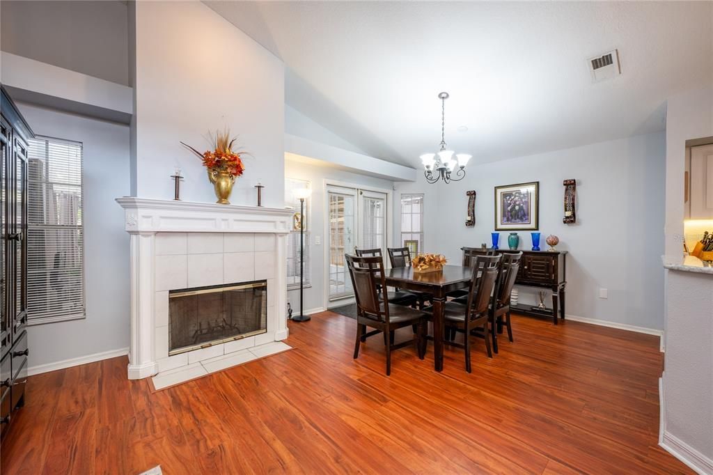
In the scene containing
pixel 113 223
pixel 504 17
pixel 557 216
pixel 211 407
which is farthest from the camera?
pixel 557 216

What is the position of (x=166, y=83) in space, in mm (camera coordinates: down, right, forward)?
(-1414, -1754, 2783)

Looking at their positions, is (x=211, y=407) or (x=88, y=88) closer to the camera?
(x=211, y=407)

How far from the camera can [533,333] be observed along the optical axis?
3768 millimetres

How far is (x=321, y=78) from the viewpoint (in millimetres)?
3732

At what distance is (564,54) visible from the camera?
111 inches

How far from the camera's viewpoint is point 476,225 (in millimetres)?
5352

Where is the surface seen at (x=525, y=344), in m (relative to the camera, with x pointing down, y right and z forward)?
(1.20, 1.89, 3.38)

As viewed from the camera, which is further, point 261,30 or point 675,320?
point 261,30

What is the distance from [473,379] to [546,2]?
3133 mm

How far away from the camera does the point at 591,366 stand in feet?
9.28

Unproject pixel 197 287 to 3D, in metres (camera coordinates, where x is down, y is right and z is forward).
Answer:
(0.49, -1.55, 2.95)

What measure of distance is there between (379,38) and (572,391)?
3.56 meters

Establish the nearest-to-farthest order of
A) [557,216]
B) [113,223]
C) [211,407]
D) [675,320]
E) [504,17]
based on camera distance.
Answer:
1. [675,320]
2. [211,407]
3. [504,17]
4. [113,223]
5. [557,216]

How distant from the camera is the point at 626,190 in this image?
395cm

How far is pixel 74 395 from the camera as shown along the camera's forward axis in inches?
92.0

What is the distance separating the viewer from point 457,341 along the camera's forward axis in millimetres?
3539

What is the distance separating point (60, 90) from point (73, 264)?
5.09ft

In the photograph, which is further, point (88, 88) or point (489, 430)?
point (88, 88)

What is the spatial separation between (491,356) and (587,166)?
3163mm

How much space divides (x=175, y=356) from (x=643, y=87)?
208 inches

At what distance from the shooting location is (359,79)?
142 inches

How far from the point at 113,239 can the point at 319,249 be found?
2634 mm
